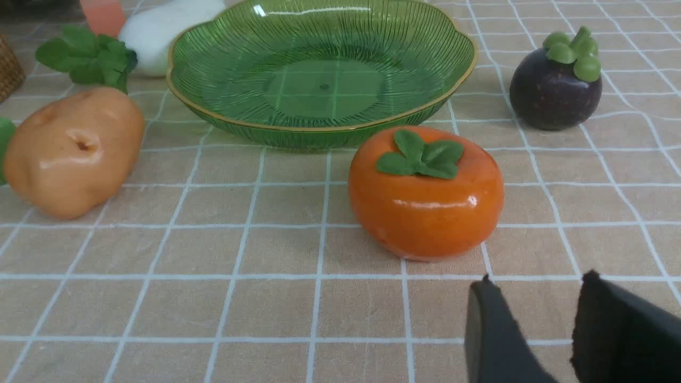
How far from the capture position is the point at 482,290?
105mm

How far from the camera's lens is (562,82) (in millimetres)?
332

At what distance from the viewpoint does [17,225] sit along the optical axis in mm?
307

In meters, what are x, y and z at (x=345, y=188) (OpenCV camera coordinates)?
(-0.004, -0.008, 0.323)

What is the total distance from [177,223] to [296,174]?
0.084 metres

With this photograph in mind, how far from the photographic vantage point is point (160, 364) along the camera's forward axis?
0.769 feet

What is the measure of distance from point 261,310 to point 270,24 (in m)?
0.314

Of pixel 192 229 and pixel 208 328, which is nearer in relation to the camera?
pixel 208 328

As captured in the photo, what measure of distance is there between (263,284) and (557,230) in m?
0.175

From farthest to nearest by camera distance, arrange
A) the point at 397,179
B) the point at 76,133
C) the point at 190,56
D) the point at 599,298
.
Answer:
the point at 190,56, the point at 76,133, the point at 397,179, the point at 599,298

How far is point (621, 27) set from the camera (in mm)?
487

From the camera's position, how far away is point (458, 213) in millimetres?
236

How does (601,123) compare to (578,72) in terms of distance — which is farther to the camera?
(601,123)

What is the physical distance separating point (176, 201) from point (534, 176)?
0.784ft

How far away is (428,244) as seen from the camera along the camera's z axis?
9.63 inches

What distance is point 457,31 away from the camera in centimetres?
41.1

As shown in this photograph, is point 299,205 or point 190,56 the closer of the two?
point 299,205

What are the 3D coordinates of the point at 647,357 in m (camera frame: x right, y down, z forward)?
(0.050, 0.027, 0.081)

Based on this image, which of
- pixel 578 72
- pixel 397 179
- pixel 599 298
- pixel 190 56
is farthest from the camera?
pixel 190 56

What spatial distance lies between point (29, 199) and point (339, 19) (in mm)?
313

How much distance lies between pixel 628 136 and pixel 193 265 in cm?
31.3

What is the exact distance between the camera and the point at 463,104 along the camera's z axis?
0.394 meters

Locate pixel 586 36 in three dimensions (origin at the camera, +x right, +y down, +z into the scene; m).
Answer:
(0.158, -0.110, 0.325)
